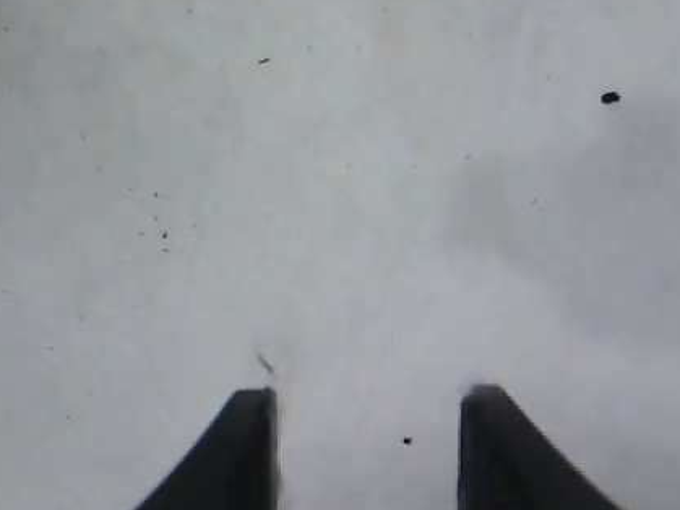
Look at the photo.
the spot at pixel (325, 403) distance from viewpoint (cm) ... 22.2
the spot at pixel (278, 153) distance from viewpoint (cm) ... 21.8
the spot at pixel (601, 392) distance from viewpoint (cm) ... 20.4
